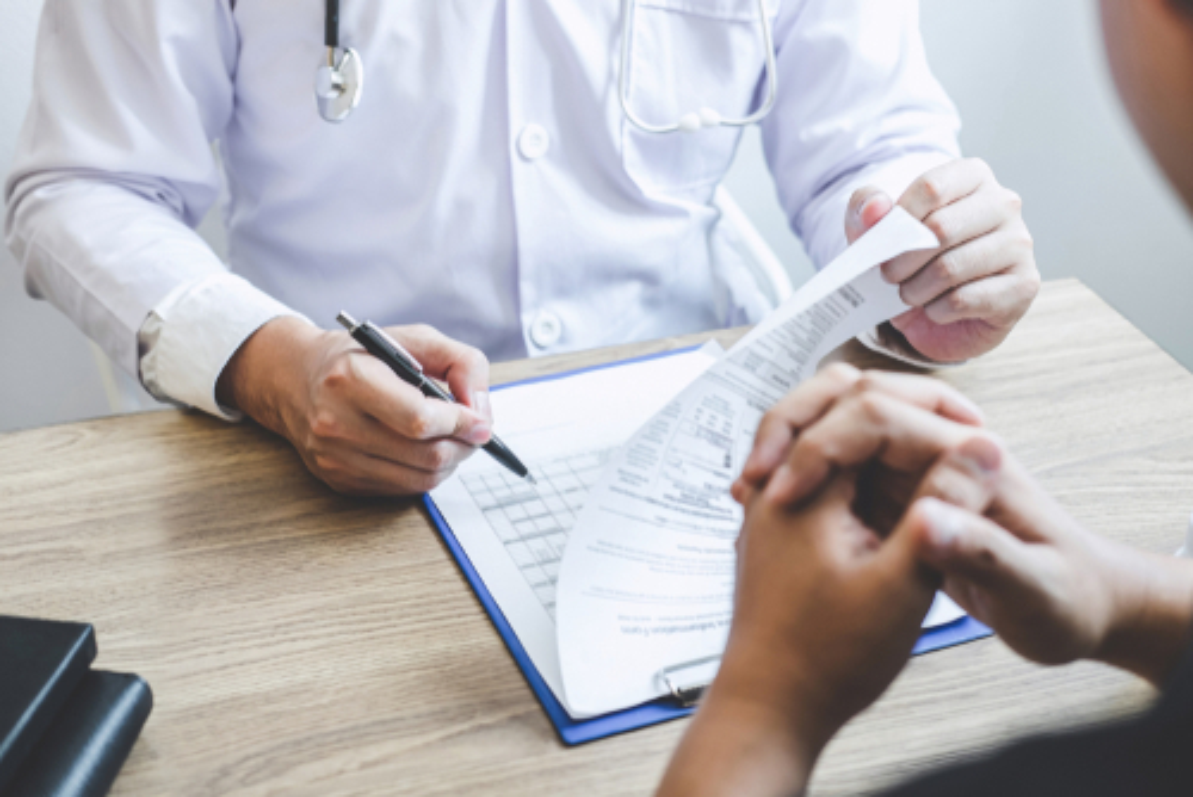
sensor-to-stethoscope chest piece at (x=340, y=84) distance: 0.897 metres
the black pen at (x=421, y=380)/the blue clipboard at (x=662, y=705) closer to camera: The blue clipboard
lens-to-printed form at (x=647, y=487) distance: 0.677 metres
the shirt cuff at (x=201, y=337) z distance from camera: 0.812 metres
nearer the camera, the spot at pixel (x=266, y=631) or the spot at pixel (x=664, y=72): The spot at pixel (x=266, y=631)
the spot at pixel (x=323, y=564) camera depth: 0.696 metres
sensor-to-spot at pixel (x=106, y=141) distance: 0.891 metres
